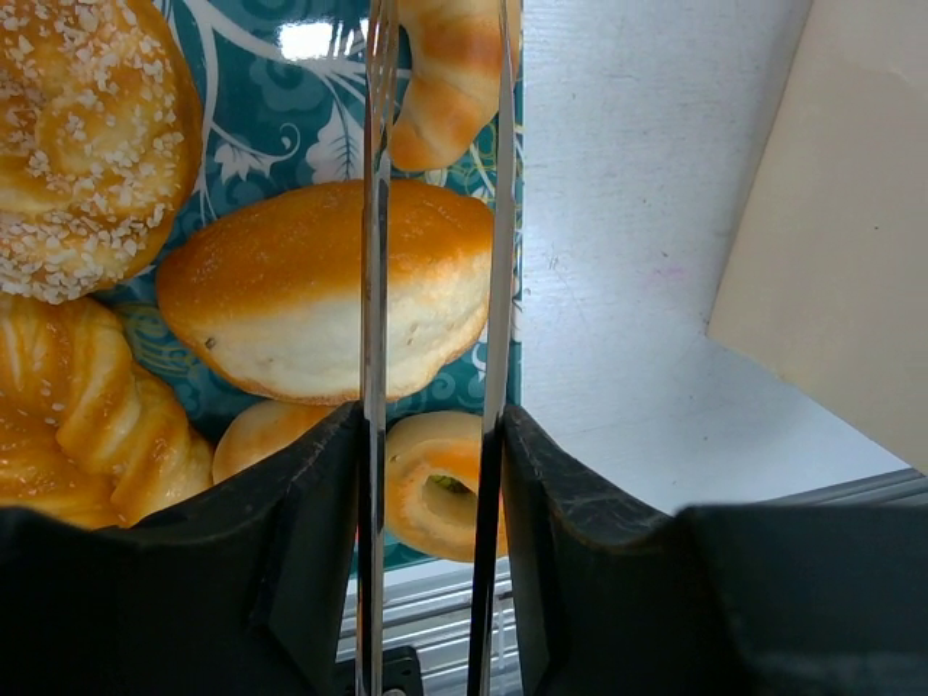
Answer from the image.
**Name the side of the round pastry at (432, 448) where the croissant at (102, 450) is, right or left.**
left

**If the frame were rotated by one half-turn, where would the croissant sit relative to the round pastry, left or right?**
right

